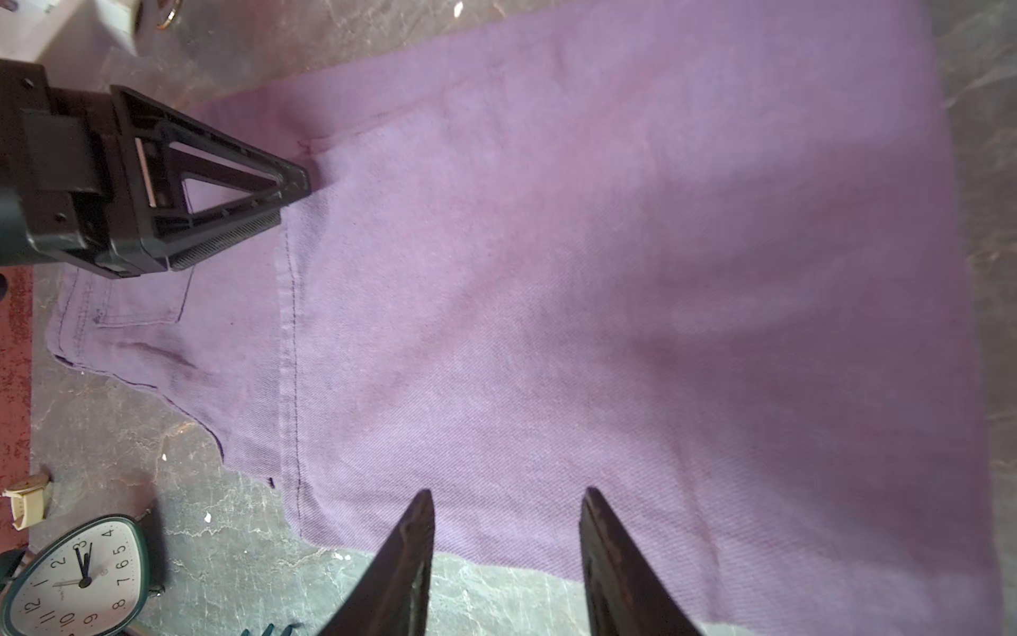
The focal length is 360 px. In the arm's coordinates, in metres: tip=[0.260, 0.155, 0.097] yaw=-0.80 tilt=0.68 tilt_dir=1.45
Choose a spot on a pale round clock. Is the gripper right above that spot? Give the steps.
Pale round clock: at (79, 592)
Going straight down, the gripper lands at: (577, 433)
Offset right in the image ≈ -0.394 m
Offset up in the image ≈ -0.151 m
Image right, in the arm's axes = (cos(yaw), sin(yaw)) = (cos(-0.80), sin(-0.80)) = (0.697, -0.717)
Image up, in the arm's axes = (-sin(yaw), cos(yaw)) = (0.717, 0.697)
Move = offset right × image right + offset up × image up = -0.394 × (0.697, -0.717) + (-0.151) × (0.717, 0.697) = (-0.383, 0.177) m
New position = tip + move = (0.260, 0.155) + (-0.383, 0.177) = (-0.123, 0.332) m
Length of the move = √((-0.383)² + 0.177²) = 0.422 m
Lined up (within 0.02 m)? 0.422 ≥ 0.02, so no
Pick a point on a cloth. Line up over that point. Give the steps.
Cloth: at (616, 272)
Going straight down, the gripper lands at: (577, 433)
Offset right in the image ≈ 0.018 m
Offset up in the image ≈ 0.069 m
Image right, in the arm's axes = (cos(yaw), sin(yaw)) = (cos(-0.80), sin(-0.80)) = (0.697, -0.717)
Image up, in the arm's axes = (-sin(yaw), cos(yaw)) = (0.717, 0.697)
Move = offset right × image right + offset up × image up = 0.018 × (0.697, -0.717) + 0.069 × (0.717, 0.697) = (0.062, 0.035) m
New position = tip + move = (0.260, 0.155) + (0.062, 0.035) = (0.322, 0.190) m
Length of the move = √(0.062² + 0.035²) = 0.071 m
Lined up before moving (within 0.02 m)? 0.071 ≥ 0.02, so no
